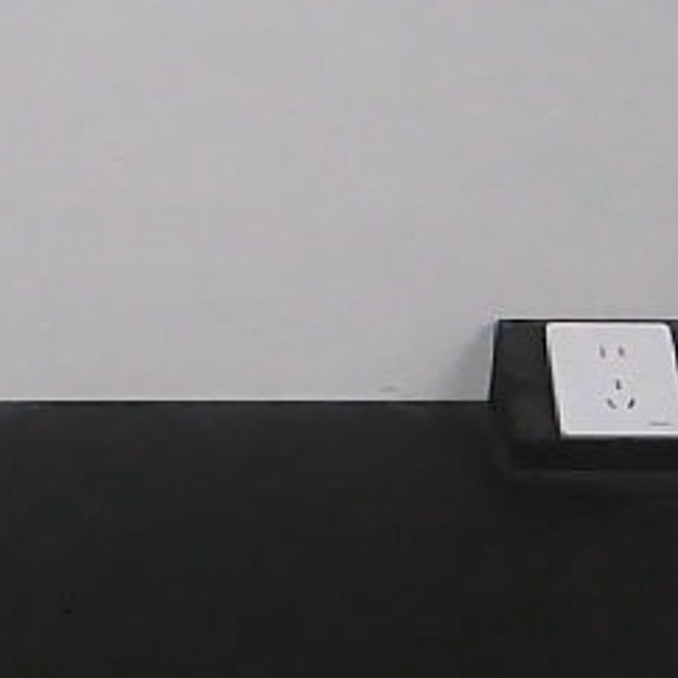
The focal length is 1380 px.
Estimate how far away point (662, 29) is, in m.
0.89
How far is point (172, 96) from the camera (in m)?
0.91
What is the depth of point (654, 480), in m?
0.92
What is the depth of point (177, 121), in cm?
92.1
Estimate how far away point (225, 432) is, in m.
0.97
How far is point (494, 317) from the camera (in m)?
0.97
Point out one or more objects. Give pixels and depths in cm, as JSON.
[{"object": "black white power socket box", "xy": [567, 396], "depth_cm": 92.5}]
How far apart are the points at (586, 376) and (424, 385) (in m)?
0.12
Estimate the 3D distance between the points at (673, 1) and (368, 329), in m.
0.30
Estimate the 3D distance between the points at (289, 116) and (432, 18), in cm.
11.3
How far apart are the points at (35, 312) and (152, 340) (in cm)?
8.6
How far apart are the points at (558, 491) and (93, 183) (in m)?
0.37
